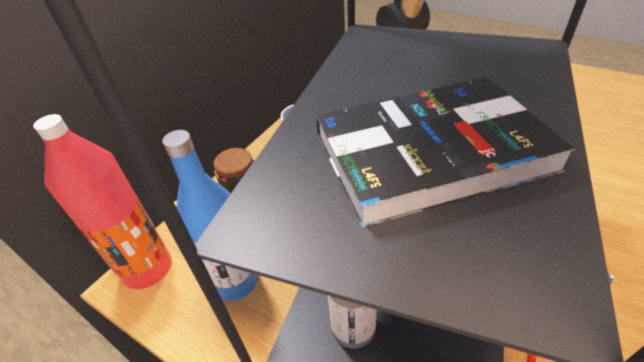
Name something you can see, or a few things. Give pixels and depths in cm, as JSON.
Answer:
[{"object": "book", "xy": [436, 149], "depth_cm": 35.0}, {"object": "bottle", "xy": [102, 205], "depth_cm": 52.2}]

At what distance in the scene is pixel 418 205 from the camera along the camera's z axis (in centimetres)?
33.1

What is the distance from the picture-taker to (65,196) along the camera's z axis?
49.5cm

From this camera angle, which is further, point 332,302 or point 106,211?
point 106,211

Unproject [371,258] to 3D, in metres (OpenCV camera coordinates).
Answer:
(0.038, 0.061, 0.303)

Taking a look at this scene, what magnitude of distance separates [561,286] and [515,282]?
0.03 m

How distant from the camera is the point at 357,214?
1.098 ft

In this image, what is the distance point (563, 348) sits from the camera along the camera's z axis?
24.5 centimetres

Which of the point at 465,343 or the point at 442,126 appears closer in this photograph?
the point at 442,126

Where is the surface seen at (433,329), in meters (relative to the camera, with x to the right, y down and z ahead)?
(0.162, 0.215, 0.563)

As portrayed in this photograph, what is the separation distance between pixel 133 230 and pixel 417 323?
1.452 feet

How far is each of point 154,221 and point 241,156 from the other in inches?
13.86

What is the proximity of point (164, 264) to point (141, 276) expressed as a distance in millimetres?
42

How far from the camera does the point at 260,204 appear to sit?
0.35 m

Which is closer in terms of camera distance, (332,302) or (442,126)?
(442,126)

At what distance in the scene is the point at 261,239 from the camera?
324 mm

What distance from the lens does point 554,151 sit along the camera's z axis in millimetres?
337

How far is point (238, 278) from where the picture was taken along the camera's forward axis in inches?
23.29
